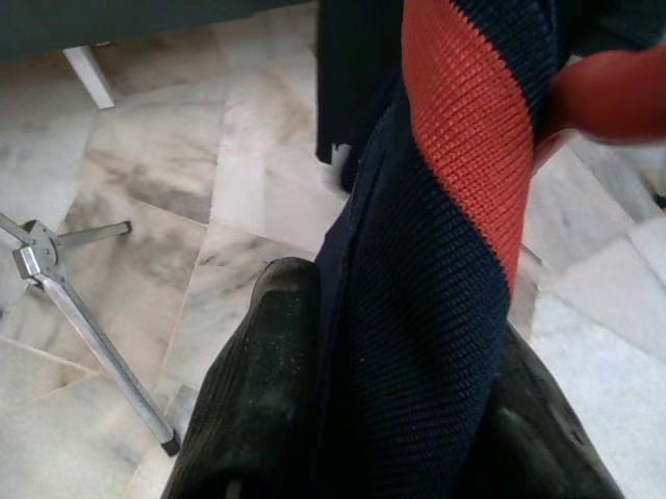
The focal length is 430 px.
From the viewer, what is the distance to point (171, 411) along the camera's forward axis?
70.3 centimetres

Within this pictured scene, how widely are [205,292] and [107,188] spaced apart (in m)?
0.34

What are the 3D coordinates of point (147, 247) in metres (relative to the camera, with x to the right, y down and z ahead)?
(-0.383, -0.002, 0.841)

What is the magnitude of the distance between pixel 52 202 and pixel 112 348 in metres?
0.48

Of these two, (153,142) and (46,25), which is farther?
(153,142)

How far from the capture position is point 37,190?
35.40 inches

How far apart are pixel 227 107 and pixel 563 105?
3.435ft

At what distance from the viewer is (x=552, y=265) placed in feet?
2.74

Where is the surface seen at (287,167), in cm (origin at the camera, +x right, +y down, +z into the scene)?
(-11.1, -18.0, 93.1)

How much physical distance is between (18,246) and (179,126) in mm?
580

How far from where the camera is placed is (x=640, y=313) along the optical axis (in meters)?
0.80

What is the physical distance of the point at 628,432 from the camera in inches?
27.70

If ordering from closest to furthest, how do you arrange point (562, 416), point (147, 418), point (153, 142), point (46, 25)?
point (562, 416), point (147, 418), point (46, 25), point (153, 142)

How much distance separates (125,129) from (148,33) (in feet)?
0.80

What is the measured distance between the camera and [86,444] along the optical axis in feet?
2.23

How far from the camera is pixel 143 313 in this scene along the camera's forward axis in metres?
0.78

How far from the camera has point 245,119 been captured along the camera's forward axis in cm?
99.6

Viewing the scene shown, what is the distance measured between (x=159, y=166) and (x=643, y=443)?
1064mm

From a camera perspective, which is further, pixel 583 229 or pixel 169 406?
pixel 583 229

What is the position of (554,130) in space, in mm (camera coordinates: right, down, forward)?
(33, -18, 64)

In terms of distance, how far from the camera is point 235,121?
99.3 centimetres

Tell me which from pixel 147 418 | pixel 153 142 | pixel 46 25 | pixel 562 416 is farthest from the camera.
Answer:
pixel 153 142

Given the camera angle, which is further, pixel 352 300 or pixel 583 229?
pixel 583 229
